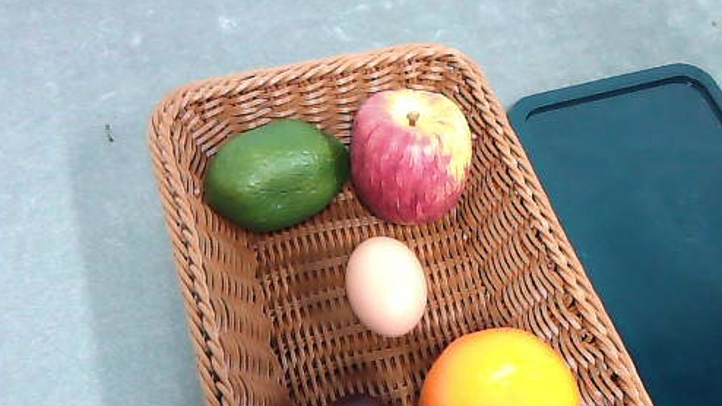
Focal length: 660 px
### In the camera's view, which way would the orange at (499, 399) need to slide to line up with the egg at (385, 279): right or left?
left

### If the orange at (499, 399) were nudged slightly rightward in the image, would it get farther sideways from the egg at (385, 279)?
yes

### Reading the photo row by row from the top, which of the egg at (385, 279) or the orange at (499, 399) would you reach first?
the egg

